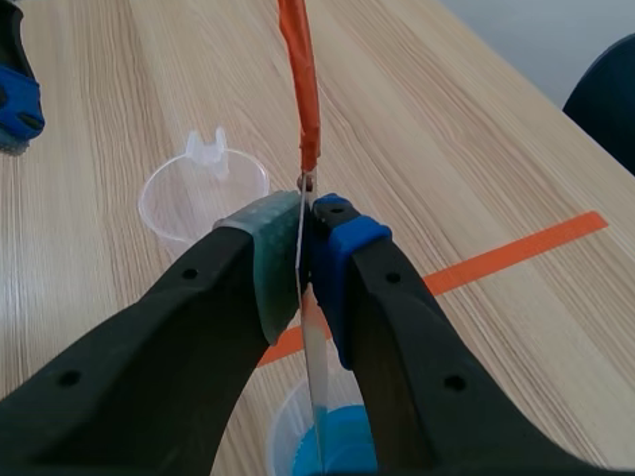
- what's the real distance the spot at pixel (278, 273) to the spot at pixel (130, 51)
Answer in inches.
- 25.5 in
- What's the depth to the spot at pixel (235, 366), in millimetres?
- 101 mm
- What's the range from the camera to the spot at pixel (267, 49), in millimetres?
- 651 mm
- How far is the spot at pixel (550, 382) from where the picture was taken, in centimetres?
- 37.1 cm
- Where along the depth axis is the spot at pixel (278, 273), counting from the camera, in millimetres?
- 114 mm
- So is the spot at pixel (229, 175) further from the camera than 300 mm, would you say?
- yes
